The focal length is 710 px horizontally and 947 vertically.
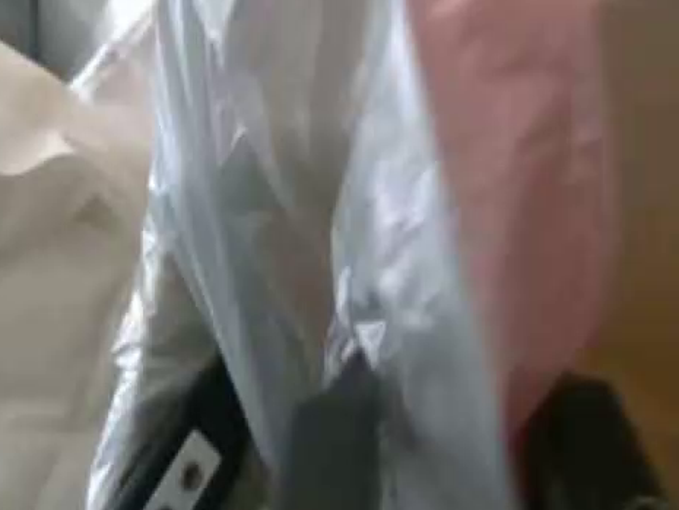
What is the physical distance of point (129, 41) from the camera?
570 millimetres

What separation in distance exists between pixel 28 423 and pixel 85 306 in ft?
0.19

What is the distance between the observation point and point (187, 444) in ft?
0.56

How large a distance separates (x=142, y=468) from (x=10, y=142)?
26.2cm

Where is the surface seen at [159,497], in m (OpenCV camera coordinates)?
(-0.041, 0.042, 0.166)

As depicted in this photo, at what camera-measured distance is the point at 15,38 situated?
2.073ft

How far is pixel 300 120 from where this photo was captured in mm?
116

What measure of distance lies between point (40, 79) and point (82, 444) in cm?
16.1

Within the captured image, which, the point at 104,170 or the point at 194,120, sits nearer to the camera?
the point at 194,120

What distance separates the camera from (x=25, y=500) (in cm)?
41.0

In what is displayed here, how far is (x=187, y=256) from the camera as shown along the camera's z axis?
0.15 m

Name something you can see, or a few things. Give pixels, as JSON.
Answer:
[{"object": "garbage bag", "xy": [346, 151]}]

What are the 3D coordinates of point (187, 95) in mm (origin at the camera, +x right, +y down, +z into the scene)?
(-27, -21, 132)

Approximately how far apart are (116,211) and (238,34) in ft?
1.10

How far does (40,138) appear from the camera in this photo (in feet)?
1.29

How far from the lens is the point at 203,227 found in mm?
139
